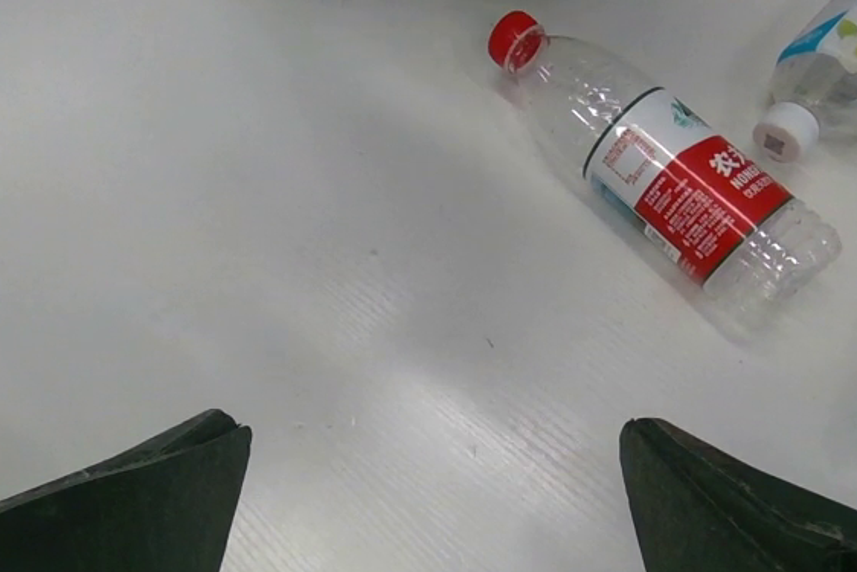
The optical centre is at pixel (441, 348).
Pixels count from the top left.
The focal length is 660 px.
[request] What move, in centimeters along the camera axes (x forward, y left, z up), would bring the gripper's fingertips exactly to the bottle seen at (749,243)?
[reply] (16.6, -15.1, 6.9)
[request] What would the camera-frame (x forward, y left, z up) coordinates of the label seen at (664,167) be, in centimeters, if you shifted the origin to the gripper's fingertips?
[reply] (18.2, -11.5, 10.9)
